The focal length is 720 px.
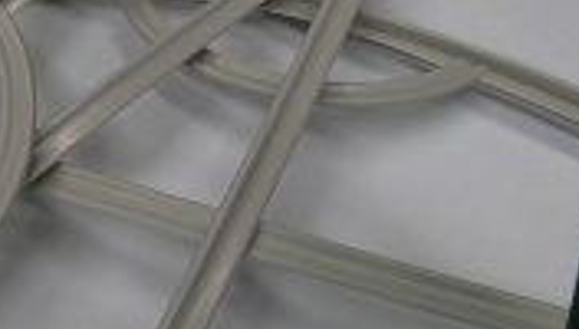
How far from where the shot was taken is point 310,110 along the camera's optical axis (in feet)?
0.77

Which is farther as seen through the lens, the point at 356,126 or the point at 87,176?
the point at 356,126

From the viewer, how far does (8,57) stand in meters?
0.20

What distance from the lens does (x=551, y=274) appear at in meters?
0.21

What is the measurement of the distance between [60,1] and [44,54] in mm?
26

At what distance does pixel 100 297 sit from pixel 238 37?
0.10m

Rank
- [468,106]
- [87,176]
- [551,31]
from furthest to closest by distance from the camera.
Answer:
[551,31]
[468,106]
[87,176]

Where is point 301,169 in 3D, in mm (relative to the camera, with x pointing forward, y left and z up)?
(221, -2, -2)

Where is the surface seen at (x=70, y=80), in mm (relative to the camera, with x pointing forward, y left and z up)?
(230, 73, 28)

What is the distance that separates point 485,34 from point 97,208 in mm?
145

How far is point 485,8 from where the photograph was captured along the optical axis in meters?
0.27

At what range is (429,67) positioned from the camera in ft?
0.80

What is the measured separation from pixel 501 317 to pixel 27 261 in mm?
127

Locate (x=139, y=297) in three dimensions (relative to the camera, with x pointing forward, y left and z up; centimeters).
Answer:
(19.2, 4.1, -3.7)

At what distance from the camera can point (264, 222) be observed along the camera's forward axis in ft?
0.66

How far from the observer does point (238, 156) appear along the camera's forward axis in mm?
221

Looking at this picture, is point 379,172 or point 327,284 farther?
point 379,172

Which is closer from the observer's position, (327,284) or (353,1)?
(327,284)

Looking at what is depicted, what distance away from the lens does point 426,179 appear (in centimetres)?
22.4

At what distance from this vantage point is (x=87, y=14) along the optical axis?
0.25 metres

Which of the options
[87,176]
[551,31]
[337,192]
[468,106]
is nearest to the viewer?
[87,176]

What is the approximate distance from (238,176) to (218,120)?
3.6cm

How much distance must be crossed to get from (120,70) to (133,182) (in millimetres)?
34
